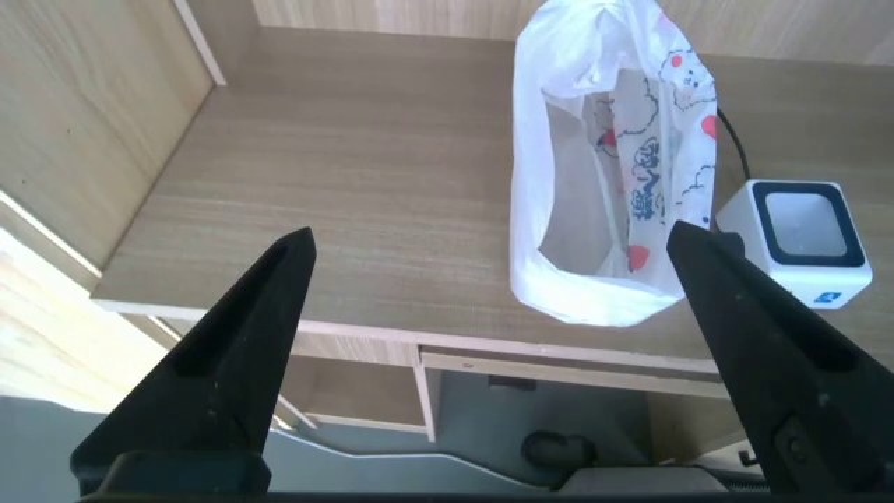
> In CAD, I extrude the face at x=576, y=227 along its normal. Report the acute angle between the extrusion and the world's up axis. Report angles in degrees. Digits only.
2
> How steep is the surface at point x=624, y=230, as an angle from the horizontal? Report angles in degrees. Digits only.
43
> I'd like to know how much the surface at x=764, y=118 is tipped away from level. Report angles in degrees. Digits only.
0
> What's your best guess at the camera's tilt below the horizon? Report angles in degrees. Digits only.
57
